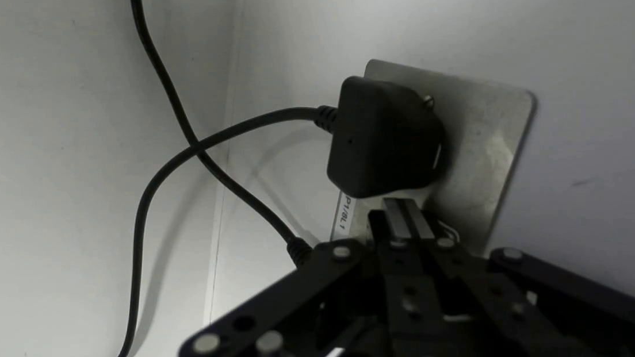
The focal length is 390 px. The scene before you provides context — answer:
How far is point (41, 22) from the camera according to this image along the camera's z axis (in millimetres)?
247

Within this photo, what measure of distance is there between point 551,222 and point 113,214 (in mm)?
304

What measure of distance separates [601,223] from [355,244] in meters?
0.072

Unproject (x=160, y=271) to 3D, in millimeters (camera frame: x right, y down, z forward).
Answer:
(-141, 84, 356)

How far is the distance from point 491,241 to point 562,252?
24 millimetres

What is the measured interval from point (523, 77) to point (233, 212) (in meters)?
0.263

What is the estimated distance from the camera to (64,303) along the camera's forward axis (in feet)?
1.051

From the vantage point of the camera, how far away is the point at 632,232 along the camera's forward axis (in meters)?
0.106

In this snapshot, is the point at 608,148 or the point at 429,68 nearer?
the point at 608,148

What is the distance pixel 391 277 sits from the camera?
102mm

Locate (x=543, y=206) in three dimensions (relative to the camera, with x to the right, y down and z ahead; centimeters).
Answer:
(7.2, 0.9, 12.5)

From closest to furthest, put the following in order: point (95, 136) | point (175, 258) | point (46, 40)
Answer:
point (46, 40) < point (95, 136) < point (175, 258)

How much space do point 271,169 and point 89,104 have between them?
0.135 m

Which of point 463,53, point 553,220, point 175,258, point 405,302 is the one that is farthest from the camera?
point 175,258

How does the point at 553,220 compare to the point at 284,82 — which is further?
the point at 284,82

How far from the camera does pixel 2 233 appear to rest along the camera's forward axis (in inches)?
10.96

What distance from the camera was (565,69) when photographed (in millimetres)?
118

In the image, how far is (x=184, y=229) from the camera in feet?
1.160

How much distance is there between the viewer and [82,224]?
1.000ft

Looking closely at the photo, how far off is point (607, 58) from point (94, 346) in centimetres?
40.9

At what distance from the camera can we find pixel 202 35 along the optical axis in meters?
0.300

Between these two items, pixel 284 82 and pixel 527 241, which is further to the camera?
pixel 284 82

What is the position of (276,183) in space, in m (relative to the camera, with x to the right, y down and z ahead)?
(-0.028, 0.003, 0.273)
